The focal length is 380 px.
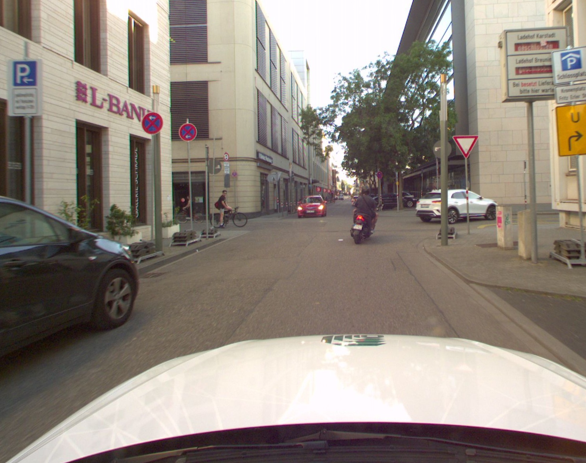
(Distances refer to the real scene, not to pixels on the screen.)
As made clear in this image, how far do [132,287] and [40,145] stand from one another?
641 centimetres

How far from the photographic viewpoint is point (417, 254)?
358 inches

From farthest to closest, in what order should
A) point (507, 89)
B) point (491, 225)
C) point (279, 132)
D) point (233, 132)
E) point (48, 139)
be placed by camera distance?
point (279, 132) > point (233, 132) > point (491, 225) > point (48, 139) > point (507, 89)

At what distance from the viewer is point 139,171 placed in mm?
14336

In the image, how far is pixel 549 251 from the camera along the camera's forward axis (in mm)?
7861

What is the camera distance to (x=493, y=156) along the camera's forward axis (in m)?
27.8

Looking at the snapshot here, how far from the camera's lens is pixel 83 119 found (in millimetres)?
10889

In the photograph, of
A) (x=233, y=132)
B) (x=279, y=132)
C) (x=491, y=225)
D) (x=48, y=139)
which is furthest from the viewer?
(x=279, y=132)

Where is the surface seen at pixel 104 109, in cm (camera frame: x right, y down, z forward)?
(-535, -351, 1164)

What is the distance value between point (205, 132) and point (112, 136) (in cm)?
1616

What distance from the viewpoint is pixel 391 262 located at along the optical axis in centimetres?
818

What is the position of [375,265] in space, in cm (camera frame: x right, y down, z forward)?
(174, 69, 786)

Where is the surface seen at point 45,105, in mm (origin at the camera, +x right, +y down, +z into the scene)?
(-3903, -2015, 6610)

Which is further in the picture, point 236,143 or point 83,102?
point 236,143

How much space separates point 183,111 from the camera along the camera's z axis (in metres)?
27.8

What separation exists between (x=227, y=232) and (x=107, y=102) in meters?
6.80

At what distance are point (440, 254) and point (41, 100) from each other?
8.19 m

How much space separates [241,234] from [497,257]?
1053 centimetres

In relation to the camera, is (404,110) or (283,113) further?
(283,113)

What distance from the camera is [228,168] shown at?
26225 millimetres

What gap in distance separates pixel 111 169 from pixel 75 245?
28.1 ft

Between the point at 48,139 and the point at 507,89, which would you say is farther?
the point at 48,139

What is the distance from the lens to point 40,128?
964cm
